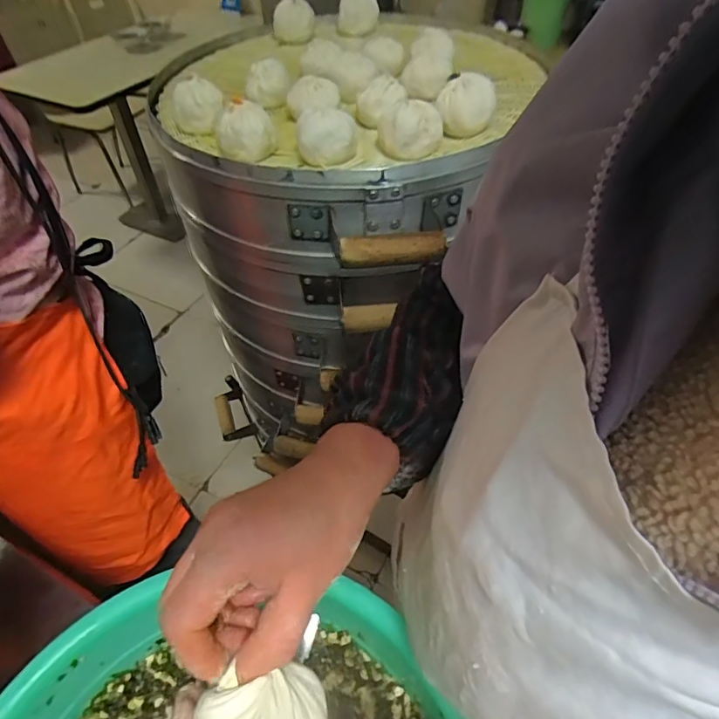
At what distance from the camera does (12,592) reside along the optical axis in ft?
1.921

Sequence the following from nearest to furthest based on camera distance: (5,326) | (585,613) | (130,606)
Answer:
1. (585,613)
2. (130,606)
3. (5,326)

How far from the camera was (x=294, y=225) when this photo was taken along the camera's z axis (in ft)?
1.750

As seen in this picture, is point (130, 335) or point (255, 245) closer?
point (255, 245)

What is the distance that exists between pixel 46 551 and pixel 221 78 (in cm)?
72.4

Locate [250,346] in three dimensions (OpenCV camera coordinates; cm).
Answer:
(-16.3, -1.9, 73.7)

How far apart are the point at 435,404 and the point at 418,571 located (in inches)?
3.97

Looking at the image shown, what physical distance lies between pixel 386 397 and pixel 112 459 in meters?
0.523

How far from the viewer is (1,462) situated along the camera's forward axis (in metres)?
0.558

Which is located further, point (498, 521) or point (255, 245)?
point (255, 245)

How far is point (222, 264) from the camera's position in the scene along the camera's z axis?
2.062 ft

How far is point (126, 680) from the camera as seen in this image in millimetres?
413

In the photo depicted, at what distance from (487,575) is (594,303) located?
11.7cm

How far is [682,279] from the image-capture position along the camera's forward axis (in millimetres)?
159

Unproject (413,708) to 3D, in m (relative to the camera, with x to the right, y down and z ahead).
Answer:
(0.041, 0.267, 0.378)

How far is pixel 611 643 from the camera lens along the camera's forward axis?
158 millimetres

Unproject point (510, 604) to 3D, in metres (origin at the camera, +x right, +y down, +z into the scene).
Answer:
(0.059, 0.095, 0.192)

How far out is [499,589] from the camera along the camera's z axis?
196 mm

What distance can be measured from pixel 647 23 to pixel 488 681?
274 millimetres

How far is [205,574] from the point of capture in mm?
221

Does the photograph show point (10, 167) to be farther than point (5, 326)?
No

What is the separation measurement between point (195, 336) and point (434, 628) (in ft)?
5.850

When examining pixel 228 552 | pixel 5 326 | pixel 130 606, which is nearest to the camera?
pixel 228 552
